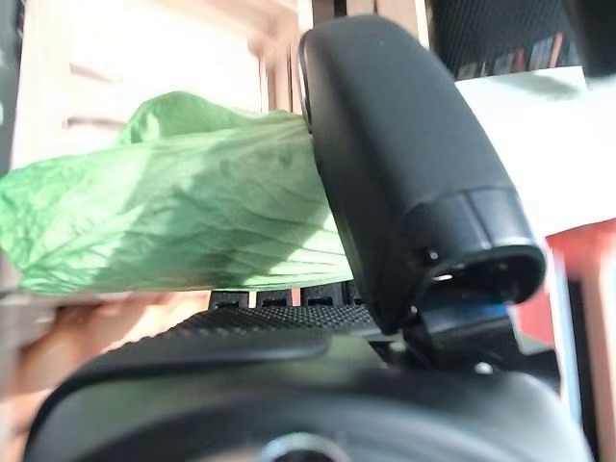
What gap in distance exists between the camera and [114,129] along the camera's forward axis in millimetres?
422

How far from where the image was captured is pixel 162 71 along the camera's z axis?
472 millimetres

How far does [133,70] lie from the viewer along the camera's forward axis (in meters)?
0.449

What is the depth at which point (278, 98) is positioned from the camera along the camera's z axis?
0.555m

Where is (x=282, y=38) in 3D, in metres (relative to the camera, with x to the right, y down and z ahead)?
(-0.040, -0.344, 0.545)

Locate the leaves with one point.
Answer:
(174,221)

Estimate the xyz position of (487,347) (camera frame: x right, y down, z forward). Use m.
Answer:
(0.032, 0.022, 0.051)

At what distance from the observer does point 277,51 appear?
0.555 m

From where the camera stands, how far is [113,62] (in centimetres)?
43.6

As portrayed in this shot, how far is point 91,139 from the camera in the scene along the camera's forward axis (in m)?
0.404

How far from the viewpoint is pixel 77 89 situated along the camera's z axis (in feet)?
1.326
